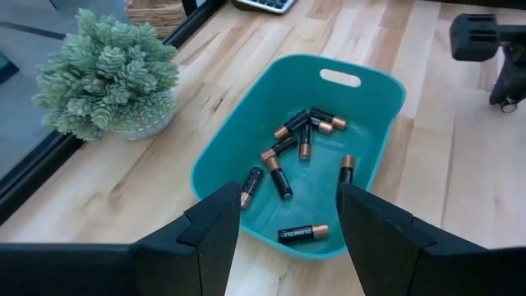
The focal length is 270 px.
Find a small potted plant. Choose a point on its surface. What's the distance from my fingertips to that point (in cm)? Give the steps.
Where the fingertips would meet: at (290, 197), depth ≈ 11.0 cm
Small potted plant: at (108, 78), depth ≈ 27.5 cm
Forward = object depth − fingertip depth = 27.5 − 11.0 = 16.5 cm
Right of the fingertips ≈ -17.4 cm
Down from the fingertips ≈ -9.4 cm
Distance = √(forward² + right² + down²) = √(16.5² + (-17.4)² + (-9.4)²) = 25.8 cm
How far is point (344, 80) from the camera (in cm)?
31.6
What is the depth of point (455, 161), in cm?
29.7
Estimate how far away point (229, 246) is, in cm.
8.8
